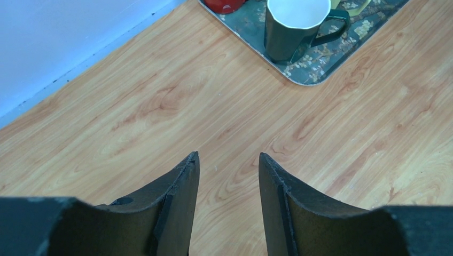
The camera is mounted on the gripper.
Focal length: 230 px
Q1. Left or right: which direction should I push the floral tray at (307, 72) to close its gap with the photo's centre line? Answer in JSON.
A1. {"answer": "left"}

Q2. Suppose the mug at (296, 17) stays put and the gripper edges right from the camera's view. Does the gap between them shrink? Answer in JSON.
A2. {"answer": "yes"}

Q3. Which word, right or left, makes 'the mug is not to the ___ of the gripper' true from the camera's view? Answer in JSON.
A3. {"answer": "left"}

